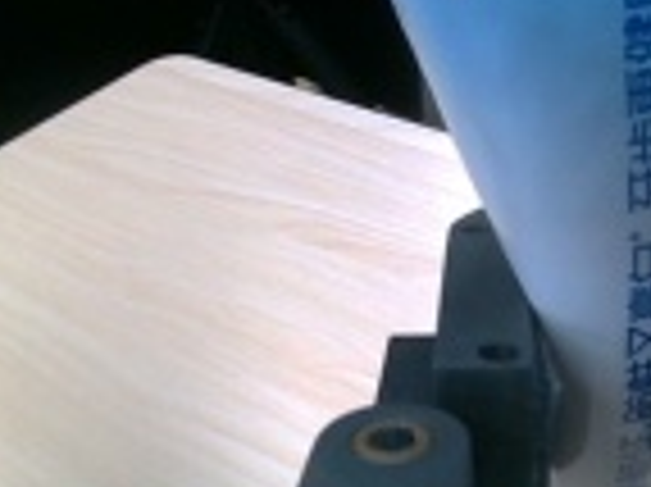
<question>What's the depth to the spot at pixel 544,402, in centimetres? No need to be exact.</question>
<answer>8 centimetres.</answer>
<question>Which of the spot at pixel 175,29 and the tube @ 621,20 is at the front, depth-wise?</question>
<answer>The tube @ 621,20.</answer>
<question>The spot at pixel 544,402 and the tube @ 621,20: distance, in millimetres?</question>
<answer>34 millimetres.</answer>
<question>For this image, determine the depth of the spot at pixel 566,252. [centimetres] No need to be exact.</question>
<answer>7 centimetres.</answer>
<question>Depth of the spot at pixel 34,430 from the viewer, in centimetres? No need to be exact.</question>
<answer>47 centimetres.</answer>
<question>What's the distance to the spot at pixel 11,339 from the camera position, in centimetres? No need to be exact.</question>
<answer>53 centimetres.</answer>
